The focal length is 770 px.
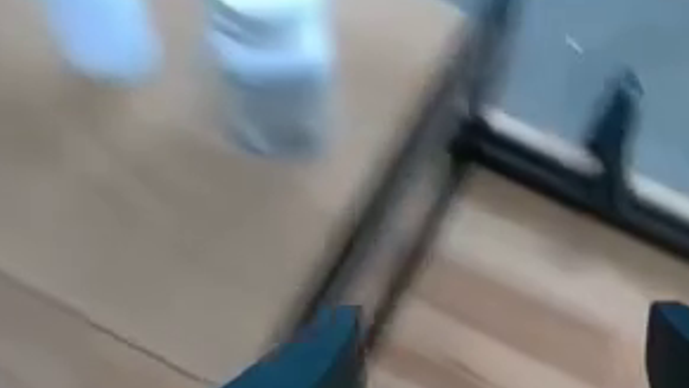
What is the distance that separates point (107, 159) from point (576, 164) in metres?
0.283

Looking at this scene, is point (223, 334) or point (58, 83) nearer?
point (223, 334)

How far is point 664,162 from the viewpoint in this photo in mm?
1453

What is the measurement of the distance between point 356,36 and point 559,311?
0.681ft

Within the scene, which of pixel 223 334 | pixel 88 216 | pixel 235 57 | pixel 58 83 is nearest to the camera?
pixel 235 57

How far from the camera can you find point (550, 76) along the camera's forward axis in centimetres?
153.7

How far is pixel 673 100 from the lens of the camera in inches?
59.72

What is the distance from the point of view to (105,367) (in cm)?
42.4

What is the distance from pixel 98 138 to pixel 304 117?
8.7 cm

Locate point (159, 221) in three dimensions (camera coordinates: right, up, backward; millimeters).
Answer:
(-68, -10, -302)

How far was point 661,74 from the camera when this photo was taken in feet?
5.073

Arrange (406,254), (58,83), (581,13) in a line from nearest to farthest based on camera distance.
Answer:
1. (58,83)
2. (406,254)
3. (581,13)

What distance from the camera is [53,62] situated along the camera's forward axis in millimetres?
331

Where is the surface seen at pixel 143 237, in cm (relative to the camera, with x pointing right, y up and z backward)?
(-7.4, -1.7, -30.0)

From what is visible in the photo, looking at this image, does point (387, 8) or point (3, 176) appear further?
point (387, 8)

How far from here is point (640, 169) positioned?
4.730 feet

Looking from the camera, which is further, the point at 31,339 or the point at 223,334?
the point at 31,339

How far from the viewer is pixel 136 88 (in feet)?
1.071

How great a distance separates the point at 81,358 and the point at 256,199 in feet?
0.593

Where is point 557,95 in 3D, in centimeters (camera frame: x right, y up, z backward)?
(43.6, 20.0, -151.6)

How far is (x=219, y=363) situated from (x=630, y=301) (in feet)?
0.884

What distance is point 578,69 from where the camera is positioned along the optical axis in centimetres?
154.7

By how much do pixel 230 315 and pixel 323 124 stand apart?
8.0 cm
